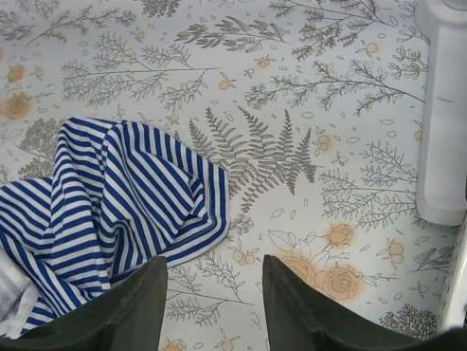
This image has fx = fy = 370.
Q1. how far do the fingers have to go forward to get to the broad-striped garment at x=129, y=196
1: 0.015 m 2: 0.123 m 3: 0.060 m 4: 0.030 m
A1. 2

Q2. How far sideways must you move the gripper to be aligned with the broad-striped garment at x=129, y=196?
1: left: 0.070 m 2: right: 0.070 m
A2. 1

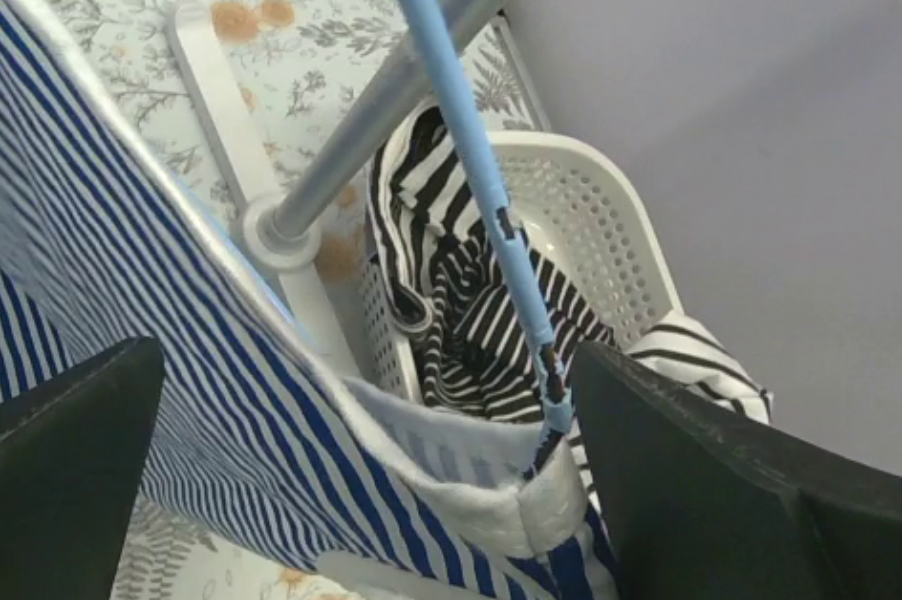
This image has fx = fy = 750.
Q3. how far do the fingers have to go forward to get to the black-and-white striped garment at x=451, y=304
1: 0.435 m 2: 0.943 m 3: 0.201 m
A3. 3

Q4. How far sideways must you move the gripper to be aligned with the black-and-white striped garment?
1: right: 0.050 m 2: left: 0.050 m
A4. 1

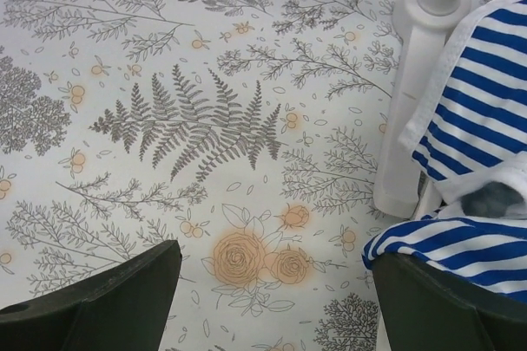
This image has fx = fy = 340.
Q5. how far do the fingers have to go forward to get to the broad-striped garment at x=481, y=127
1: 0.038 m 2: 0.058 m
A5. 2

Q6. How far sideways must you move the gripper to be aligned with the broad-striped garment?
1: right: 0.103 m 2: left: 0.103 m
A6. 1

